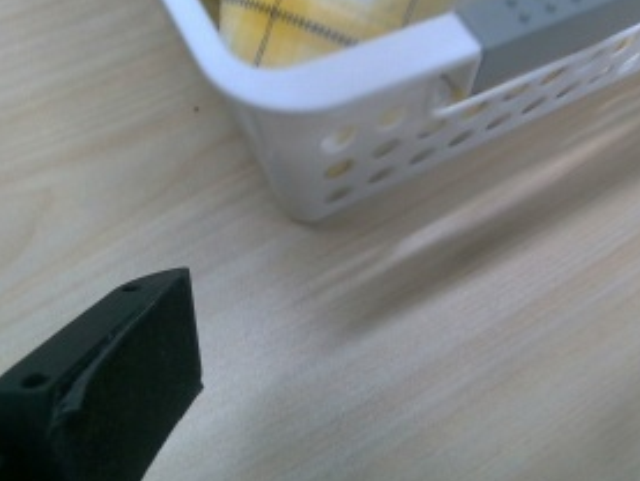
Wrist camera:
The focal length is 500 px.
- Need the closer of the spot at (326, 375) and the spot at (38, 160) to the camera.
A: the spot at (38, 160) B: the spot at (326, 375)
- B: the spot at (326, 375)
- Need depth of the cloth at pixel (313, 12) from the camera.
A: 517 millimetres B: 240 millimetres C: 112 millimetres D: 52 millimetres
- C: 112 millimetres
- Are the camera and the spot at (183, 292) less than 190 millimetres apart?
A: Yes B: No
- A: Yes
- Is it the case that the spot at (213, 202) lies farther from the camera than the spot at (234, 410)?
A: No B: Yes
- B: Yes
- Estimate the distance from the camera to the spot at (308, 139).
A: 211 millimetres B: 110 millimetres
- B: 110 millimetres
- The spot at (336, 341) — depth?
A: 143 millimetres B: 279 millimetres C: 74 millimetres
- A: 143 millimetres
